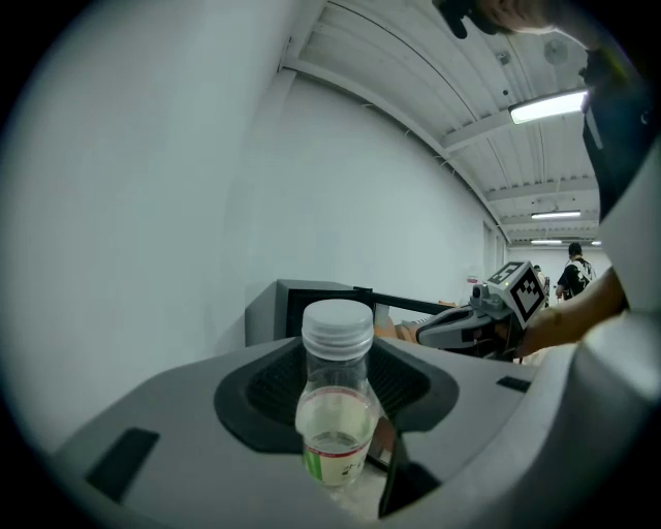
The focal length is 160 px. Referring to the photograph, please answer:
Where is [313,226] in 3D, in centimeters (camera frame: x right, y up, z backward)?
(-12.6, 24.2, -101.0)

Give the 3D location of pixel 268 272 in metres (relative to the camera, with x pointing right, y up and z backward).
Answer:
(-0.383, -0.054, -0.886)

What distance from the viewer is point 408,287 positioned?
1.464 m

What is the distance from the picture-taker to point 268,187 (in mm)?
865

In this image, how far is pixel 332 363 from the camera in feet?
0.253

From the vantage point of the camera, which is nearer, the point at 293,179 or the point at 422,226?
the point at 293,179

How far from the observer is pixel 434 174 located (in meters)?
1.709

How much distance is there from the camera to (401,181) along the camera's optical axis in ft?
4.571

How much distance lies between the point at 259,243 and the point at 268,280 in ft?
0.741

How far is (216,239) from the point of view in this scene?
671 mm

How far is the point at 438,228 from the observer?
1717 mm

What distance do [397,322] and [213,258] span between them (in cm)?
159.6

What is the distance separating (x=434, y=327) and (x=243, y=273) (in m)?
0.879

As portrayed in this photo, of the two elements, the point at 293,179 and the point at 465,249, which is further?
the point at 465,249

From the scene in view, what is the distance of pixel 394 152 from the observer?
135.7 cm

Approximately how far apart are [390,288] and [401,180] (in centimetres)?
108.4

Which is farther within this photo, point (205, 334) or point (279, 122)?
point (279, 122)

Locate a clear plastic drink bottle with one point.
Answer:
(336, 404)
